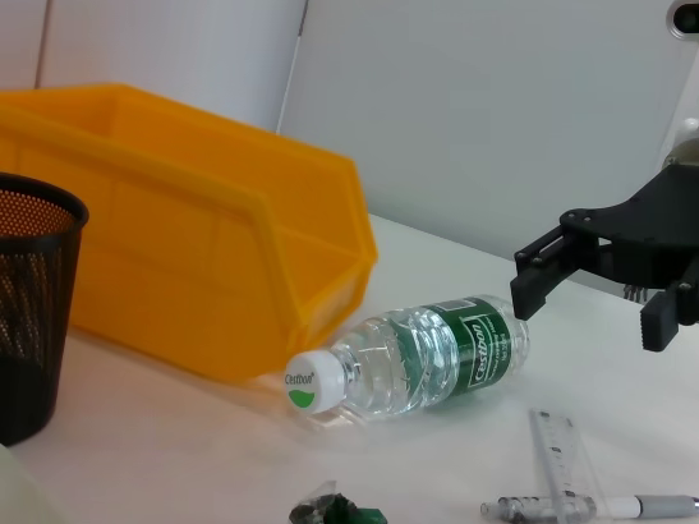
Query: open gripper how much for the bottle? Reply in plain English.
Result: roughly 2.3 in
